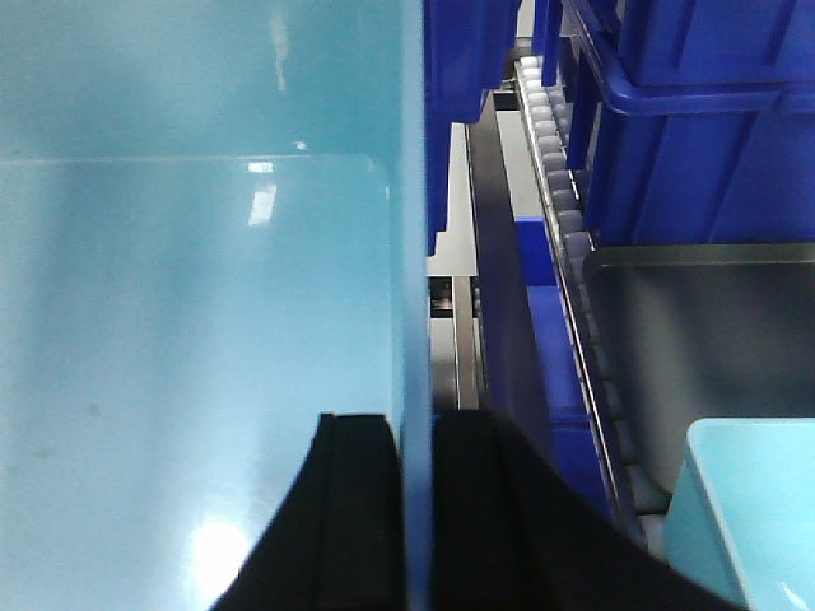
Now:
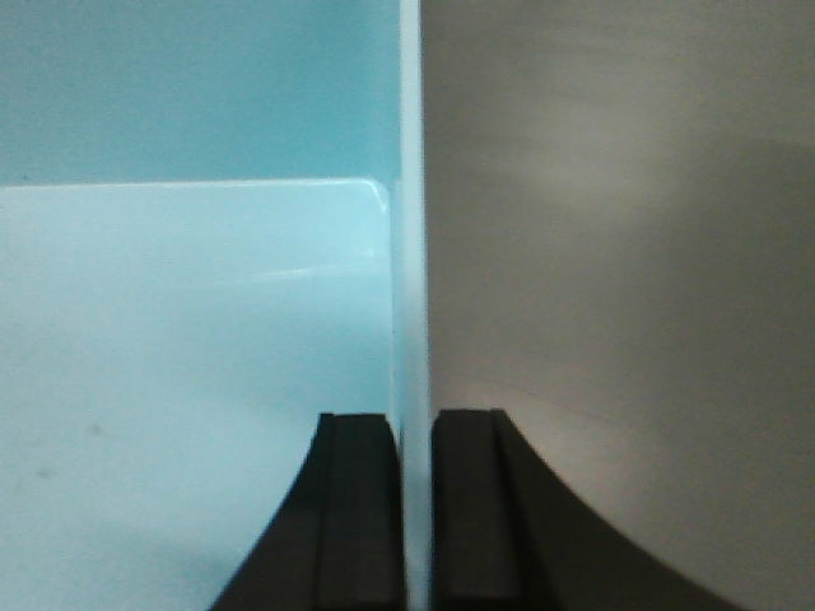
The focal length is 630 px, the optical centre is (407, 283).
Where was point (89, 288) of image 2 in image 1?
[65, 322]
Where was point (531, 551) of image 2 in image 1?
on the gripper
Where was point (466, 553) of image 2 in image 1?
on the gripper
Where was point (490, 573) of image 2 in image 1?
on the gripper
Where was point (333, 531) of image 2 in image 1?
on the gripper
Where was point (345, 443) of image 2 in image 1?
on the gripper
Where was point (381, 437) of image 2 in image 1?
on the gripper
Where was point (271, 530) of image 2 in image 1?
on the gripper
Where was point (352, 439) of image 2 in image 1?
on the gripper
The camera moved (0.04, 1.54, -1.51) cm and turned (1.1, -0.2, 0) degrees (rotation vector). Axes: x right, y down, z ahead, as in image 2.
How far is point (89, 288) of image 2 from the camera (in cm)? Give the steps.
In image 1: (65, 322)
Lens distortion: small
With the camera's turn undone = (65, 322) rotated by (-1.1, 0.2, 0) degrees = (67, 334)
Shift in y = 334 - 288 = 46 px
Pixels from centre = 334 - 283 = 51 px
Depth = (focal length · move down - pixels from centre · move ahead) / shift = (630 · 1.54 - 51 · (-1.51)) / 46 = (970.2 - (-77.01)) / 46 = 1047.21 / 46 = 22.8 cm
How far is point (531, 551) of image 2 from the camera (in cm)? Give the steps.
In image 1: it moves with the camera, so can't triangulate
Estimated depth ≈ 7.8 cm
